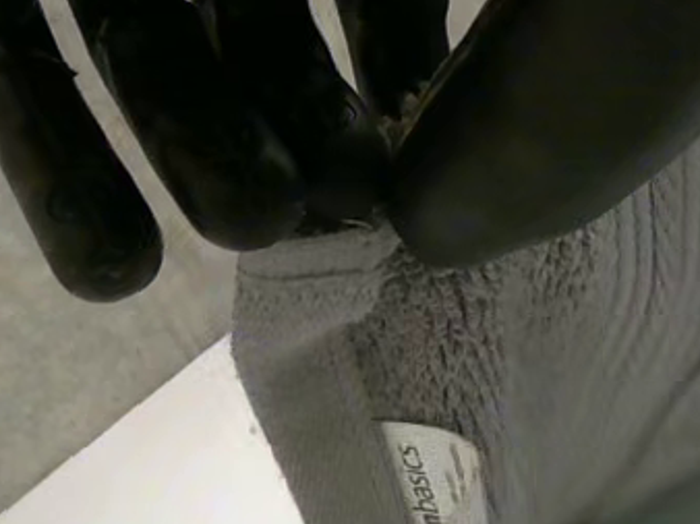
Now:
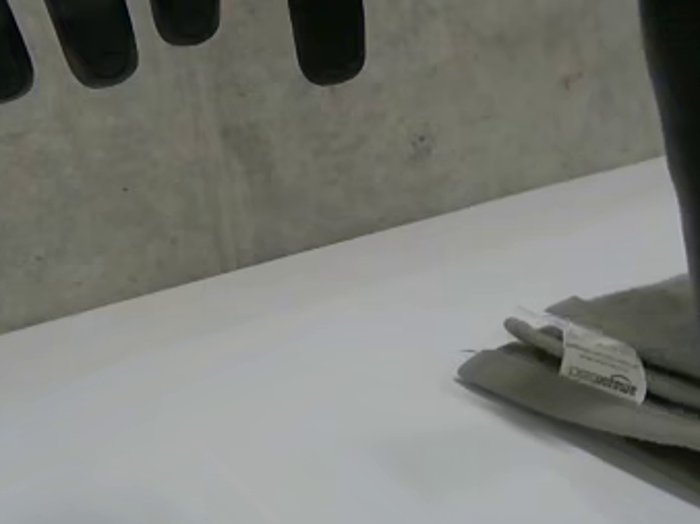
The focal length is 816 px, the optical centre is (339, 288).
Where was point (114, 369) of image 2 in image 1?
[145, 495]
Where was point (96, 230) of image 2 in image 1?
[68, 371]
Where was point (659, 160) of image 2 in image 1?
hidden
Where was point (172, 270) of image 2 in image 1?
[147, 376]
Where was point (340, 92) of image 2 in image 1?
hidden
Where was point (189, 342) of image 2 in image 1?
[197, 445]
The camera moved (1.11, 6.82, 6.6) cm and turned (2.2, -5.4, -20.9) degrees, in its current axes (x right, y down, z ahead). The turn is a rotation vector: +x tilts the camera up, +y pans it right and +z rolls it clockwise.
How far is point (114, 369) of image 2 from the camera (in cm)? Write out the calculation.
Match in image 1: (145, 495)
Lens distortion: small
Corrected for the turn = (145, 495) rotated by (-2.2, 5.4, 20.9) degrees = (156, 455)
Disparity in y = 455 - 369 = 86 px
Pixels from centre = 455 - 288 = 167 px
Depth = (focal length * move down - pixels from centre * move ahead) / disparity = (816 * 6.82 - 167 * 6.6) / 86 = (5565.12 - 1102.2) / 86 = 4462.92 / 86 = 51.9 cm
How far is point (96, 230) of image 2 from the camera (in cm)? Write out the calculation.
Match in image 1: (68, 371)
Lens distortion: small
Corrected for the turn = (68, 371) rotated by (-2.2, 5.4, 20.9) degrees = (132, 313)
Disparity in y = 313 - 230 = 83 px
Pixels from centre = 313 - 288 = 25 px
Depth = (focal length * move down - pixels from centre * move ahead) / disparity = (816 * 6.82 - 25 * 6.6) / 83 = (5565.12 - 165) / 83 = 5400.12 / 83 = 65.1 cm
